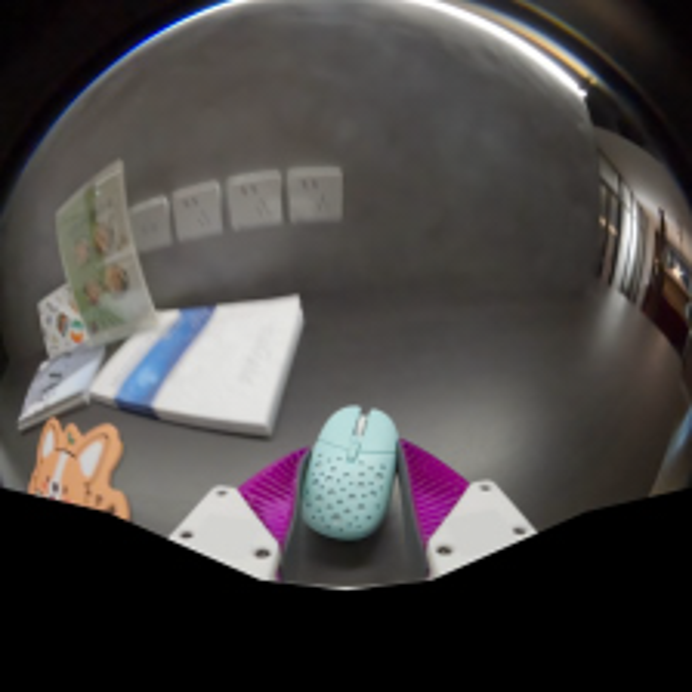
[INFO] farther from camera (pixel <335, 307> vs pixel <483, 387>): Pixel <335, 307>.
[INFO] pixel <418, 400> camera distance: 11.4 in.
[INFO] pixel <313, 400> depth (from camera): 11.4 in.
